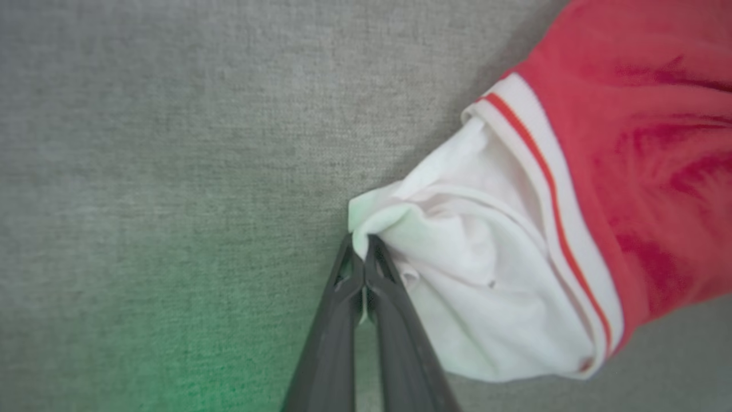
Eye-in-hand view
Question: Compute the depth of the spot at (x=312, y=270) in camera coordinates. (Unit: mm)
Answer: roughly 90 millimeters

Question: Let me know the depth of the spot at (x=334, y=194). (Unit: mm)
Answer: roughly 92 millimeters

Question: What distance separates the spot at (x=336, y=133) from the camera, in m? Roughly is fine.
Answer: roughly 0.09 meters

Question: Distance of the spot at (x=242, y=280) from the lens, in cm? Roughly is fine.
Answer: roughly 9 centimeters

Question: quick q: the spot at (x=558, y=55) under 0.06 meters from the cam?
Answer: no

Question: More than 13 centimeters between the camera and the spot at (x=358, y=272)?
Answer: no

